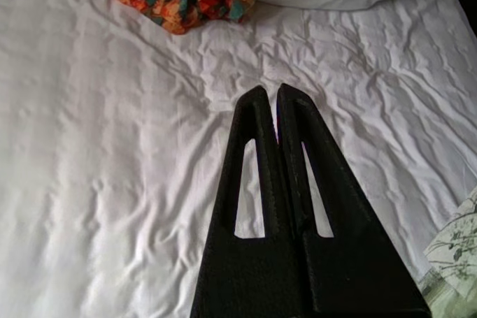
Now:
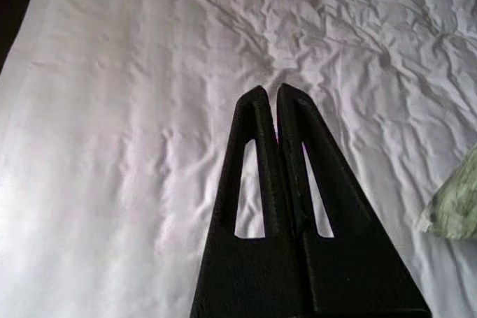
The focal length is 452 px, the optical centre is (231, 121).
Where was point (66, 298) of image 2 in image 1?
out of view
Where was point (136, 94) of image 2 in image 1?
[65, 144]
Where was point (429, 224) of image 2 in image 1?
hidden
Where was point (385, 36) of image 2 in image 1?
[321, 75]
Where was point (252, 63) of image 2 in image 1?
[187, 108]
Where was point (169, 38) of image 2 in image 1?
[102, 82]
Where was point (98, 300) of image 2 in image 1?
out of view
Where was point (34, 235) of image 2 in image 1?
out of view
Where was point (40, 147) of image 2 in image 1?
out of view
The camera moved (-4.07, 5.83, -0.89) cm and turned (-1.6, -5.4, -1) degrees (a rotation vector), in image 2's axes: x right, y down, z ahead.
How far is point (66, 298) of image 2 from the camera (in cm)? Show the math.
In image 1: out of view, so can't triangulate
Depth ≈ 57.3 cm
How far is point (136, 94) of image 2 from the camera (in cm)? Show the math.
In image 1: (65, 144)
Lens distortion: small
Without the rotation = (65, 144) rotated by (1.6, 5.4, 1) degrees = (112, 128)
Parallax in y = 128 - 94 = 34 px
Pixels from centre = 128 - 121 = 7 px
Depth = (focal length · move down - pixels from centre · move ahead) / parallax = (452 · 5.83 - 7 · (-0.89)) / 34 = (2635.16 - (-6.23)) / 34 = 2641.39 / 34 = 77.7 cm
